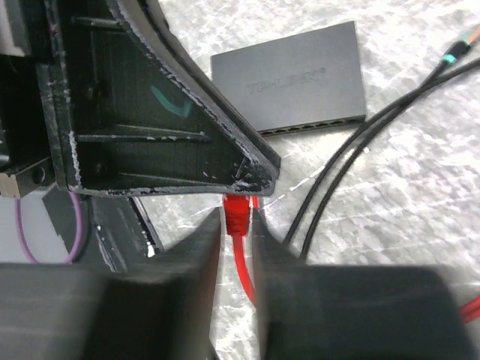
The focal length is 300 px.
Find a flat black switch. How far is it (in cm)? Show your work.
Position in the image: (292, 78)
Edge pixels: (281, 38), (294, 129)
Span in the image = √((294 − 281)² + (129 − 38)²) = 92 px
Real span ≈ 10.1 cm
Distance = focal length × real span / span in the image = 300 × 10.1 / 92 = 32.9 cm
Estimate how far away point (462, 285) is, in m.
0.259
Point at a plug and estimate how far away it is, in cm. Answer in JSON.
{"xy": [238, 206], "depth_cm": 13.9}
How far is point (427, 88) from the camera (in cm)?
27.7
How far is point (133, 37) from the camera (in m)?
0.096
